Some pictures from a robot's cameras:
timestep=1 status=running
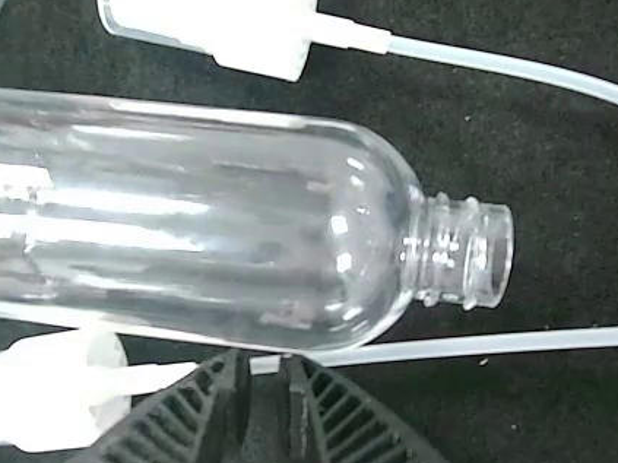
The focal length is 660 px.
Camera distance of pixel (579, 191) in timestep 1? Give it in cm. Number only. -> 15.4
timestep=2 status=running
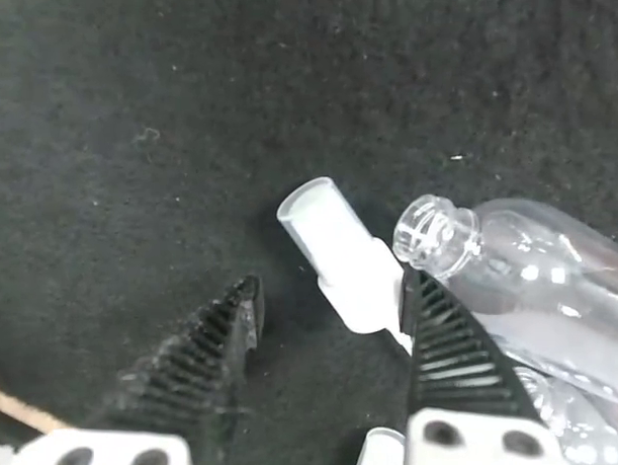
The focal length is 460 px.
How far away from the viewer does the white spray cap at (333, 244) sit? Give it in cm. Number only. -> 12.3
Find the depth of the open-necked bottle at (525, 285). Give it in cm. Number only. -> 12.7
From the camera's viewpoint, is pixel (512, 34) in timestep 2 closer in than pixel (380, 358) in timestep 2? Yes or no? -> Yes.
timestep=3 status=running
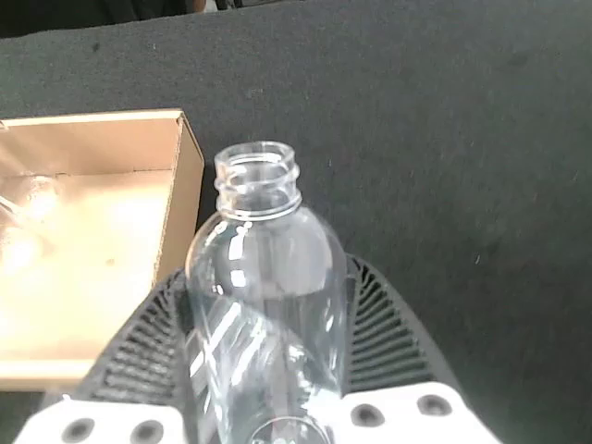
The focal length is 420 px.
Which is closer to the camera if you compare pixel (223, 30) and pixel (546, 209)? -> pixel (546, 209)
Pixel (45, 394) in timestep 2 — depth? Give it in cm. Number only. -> 14.0
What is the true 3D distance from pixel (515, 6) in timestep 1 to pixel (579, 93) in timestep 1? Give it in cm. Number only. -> 2.5
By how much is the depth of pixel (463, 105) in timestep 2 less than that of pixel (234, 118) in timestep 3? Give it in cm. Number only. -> 17.8
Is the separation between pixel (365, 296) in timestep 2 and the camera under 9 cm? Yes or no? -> No.
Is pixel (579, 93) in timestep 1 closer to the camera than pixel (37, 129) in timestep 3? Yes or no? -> Yes.
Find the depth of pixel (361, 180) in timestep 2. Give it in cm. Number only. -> 13.1
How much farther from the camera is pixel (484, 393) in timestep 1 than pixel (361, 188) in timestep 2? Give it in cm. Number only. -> 2.1
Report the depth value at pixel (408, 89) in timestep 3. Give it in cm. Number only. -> 29.5
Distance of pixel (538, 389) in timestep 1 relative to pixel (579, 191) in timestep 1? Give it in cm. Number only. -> 4.6
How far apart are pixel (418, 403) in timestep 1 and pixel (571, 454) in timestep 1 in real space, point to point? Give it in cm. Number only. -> 3.6
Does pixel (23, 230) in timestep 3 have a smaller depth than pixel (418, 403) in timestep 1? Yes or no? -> No.
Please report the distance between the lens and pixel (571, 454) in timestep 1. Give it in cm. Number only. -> 14.9
